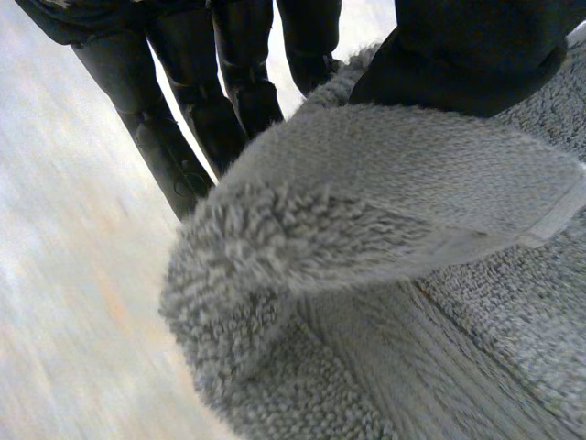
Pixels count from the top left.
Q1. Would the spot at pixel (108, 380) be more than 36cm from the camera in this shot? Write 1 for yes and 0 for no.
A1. 1

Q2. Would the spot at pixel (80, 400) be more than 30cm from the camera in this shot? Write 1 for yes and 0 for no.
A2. 1

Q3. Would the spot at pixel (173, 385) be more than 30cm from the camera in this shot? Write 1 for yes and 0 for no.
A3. 1

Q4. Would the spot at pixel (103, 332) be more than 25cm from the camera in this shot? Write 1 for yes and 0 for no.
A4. 1

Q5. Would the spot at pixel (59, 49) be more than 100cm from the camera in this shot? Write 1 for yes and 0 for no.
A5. 0

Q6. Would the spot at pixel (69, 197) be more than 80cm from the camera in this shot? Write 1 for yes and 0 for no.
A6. 0

